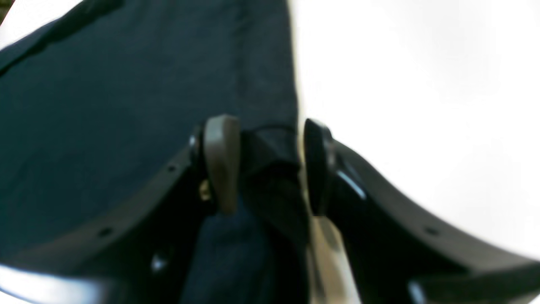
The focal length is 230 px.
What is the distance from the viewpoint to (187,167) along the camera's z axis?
0.081m

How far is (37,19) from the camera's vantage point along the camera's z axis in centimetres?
31.1
